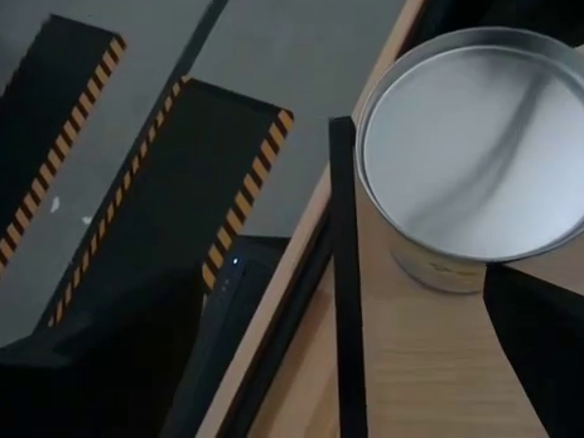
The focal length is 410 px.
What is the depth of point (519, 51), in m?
0.114
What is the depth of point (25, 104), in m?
1.715
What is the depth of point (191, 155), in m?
1.452
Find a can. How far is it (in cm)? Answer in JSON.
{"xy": [492, 135], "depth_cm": 11.0}
